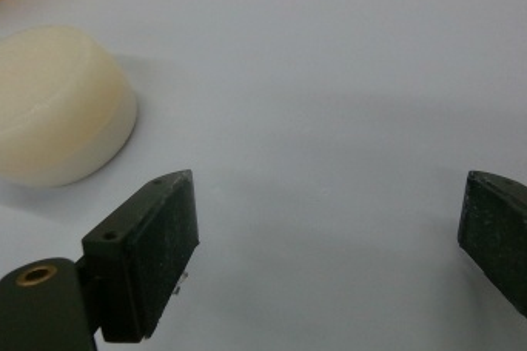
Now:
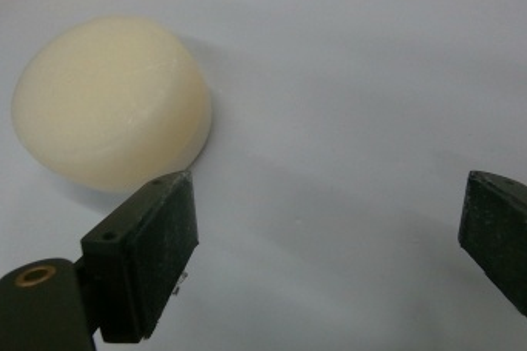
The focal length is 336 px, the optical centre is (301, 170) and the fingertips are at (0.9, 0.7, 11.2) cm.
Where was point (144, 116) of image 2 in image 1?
[54, 100]
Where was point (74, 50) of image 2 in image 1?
out of view
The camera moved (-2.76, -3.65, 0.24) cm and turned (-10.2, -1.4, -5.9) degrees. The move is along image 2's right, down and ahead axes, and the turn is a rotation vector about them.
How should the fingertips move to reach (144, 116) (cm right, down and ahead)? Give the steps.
Same point in image 1: (54, 100)
Lens distortion: small
With the camera's turn undone = (54, 100) rotated by (10.2, 1.4, 5.9) degrees = (64, 10)
Parallax in y = 10 - 116 = -106 px
Pixels from centre = 10 - 170 = -160 px
Depth = (focal length · move down - pixels from centre · move ahead) / parallax = (336 · (-3.65) - (-160) · 0.24) / (-106) = (-1226.4 - (-38.4)) / (-106) = -1188 / (-106) = 11.2 cm
Right of the camera = (x - centre x) · depth / focal length = (144 - 301) · 11.2 / 336 = -5.2 cm
Down from the camera = (y - centre y) · depth / focal length = (116 - 170) · 11.2 / 336 = -1.8 cm
From the fingertips = (right, down, depth) - fingertips = (-5.2, -1.8, 11.2) - (0.9, 0.7, 11.2) = (-6.1, -2.5, 0.0) cm
Is that point where the fingertips would close? no
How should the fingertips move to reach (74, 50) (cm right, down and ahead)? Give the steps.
Same point in image 1: out of view, so can't triangulate
Depth by eye ≈ 12.0 cm
Right of the camera = (x - centre x) · depth / focal length = (74 - 301) · 12.0 / 336 = -8.1 cm
Down from the camera = (y - centre y) · depth / focal length = (50 - 170) · 12.0 / 336 = -4.3 cm
From the fingertips = (right, down, depth) - fingertips = (-8.1, -4.3, 12.0) - (0.9, 0.7, 11.2) = (-9.0, -5.0, 0.8) cm
Is that point where the fingertips would close? no
